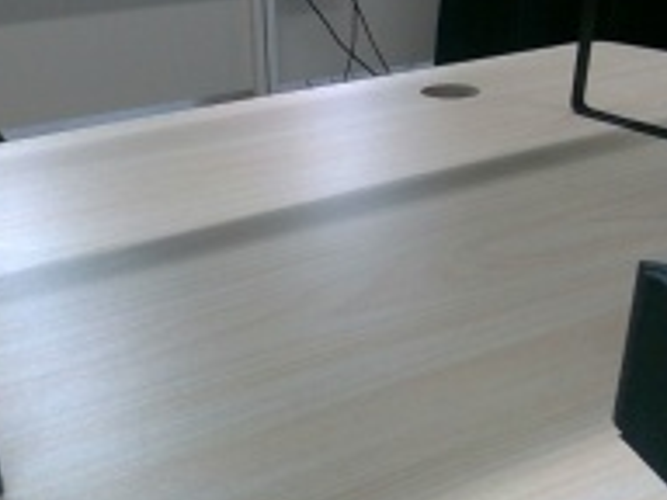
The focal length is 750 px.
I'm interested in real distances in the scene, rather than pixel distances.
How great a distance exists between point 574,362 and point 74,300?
0.665 ft

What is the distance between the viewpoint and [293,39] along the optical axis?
69.78 inches

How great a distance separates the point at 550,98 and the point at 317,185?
0.266m

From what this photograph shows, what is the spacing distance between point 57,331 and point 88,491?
0.099m

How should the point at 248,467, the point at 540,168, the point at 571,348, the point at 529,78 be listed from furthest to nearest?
the point at 529,78
the point at 540,168
the point at 571,348
the point at 248,467

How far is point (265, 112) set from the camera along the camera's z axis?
1.969 ft

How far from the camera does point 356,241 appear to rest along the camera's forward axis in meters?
0.379

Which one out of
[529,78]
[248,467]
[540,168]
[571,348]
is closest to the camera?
[248,467]

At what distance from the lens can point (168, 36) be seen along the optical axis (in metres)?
1.636

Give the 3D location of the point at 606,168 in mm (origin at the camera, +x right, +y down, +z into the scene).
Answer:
(161, -49, 473)

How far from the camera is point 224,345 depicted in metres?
0.288

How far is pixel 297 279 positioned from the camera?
339 mm

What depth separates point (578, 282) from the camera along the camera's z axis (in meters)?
0.339

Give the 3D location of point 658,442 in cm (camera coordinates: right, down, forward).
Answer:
(3.9, 2.3, 9.7)

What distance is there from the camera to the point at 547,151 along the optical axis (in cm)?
50.7

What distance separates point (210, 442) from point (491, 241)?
0.194 m

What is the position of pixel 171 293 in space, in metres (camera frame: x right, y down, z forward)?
(-0.072, 0.019, 0.327)

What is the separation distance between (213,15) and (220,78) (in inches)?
5.62

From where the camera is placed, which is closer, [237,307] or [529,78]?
[237,307]

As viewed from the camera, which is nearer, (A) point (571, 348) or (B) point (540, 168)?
(A) point (571, 348)

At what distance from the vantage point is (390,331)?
0.988 feet

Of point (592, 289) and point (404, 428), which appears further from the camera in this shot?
point (592, 289)

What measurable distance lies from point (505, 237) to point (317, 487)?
0.198 metres
